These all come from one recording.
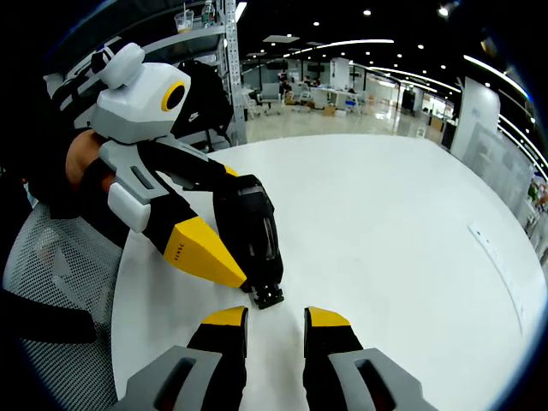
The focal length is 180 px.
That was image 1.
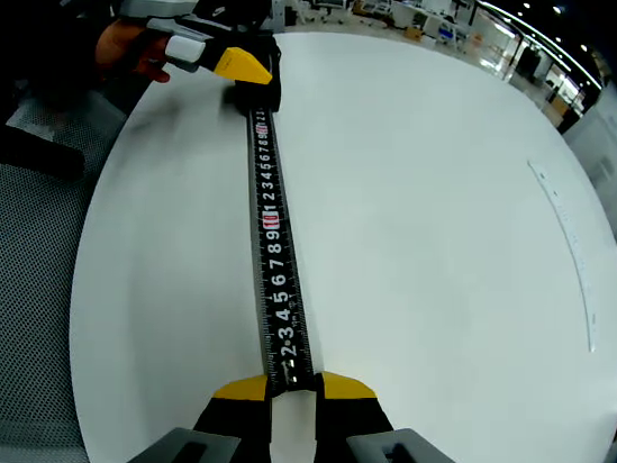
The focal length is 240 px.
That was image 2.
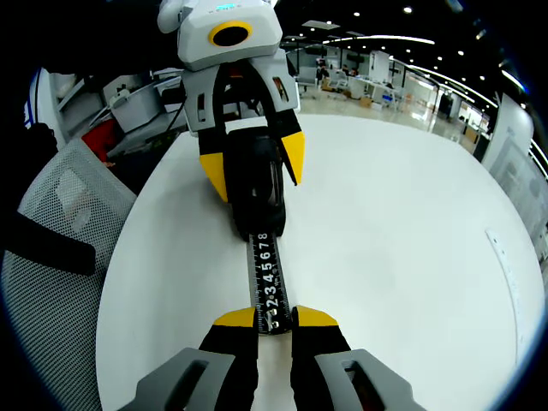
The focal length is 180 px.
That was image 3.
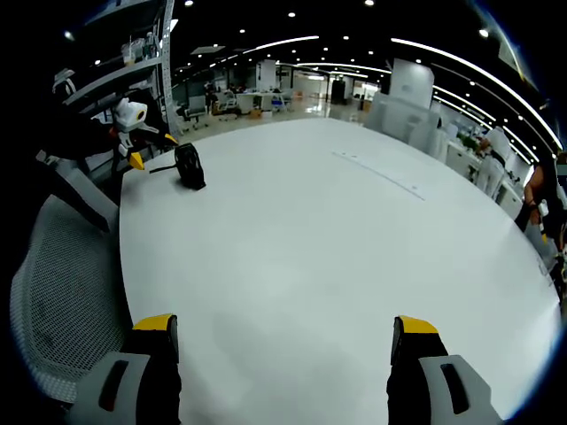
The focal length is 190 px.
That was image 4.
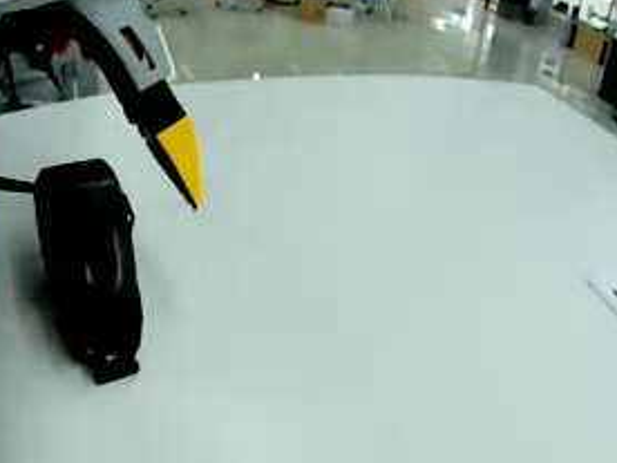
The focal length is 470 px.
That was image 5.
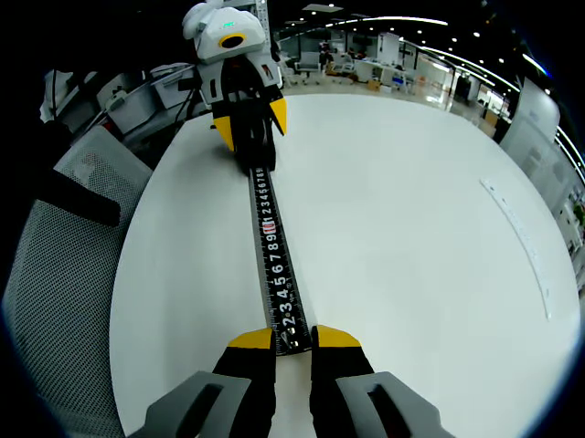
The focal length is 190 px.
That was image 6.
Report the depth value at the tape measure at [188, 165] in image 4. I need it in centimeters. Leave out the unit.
33.9
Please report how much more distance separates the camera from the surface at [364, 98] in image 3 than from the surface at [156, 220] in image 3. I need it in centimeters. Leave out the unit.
274.1
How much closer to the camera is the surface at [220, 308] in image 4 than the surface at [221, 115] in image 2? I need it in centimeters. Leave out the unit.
4.2
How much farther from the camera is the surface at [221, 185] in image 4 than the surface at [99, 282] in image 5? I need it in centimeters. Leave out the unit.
14.2
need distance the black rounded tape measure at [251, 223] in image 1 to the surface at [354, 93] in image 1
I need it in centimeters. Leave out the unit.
489.7
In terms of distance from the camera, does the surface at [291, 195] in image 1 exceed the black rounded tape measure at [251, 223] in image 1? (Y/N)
Y
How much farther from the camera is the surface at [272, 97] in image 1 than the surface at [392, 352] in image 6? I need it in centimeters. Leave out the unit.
383.6
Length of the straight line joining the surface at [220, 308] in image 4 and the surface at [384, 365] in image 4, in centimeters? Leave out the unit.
19.0
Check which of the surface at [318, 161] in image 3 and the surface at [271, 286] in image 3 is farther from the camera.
surface at [318, 161] in image 3
